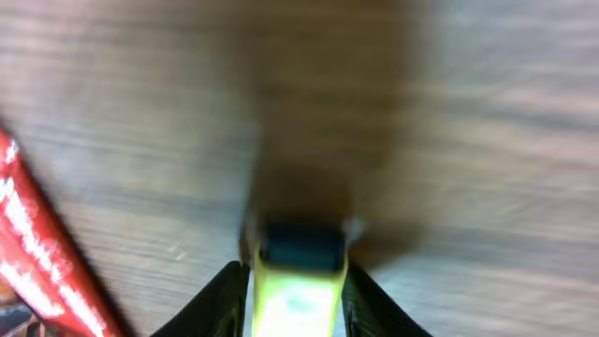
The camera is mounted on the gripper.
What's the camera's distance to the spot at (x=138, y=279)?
Roughly 0.111 metres from the viewpoint.
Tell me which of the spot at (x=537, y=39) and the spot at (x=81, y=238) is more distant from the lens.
It would be the spot at (x=81, y=238).
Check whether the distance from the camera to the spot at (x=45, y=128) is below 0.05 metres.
No.
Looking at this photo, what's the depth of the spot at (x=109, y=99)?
0.082 metres.
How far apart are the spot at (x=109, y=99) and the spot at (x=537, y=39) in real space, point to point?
That's roughly 0.103 metres.
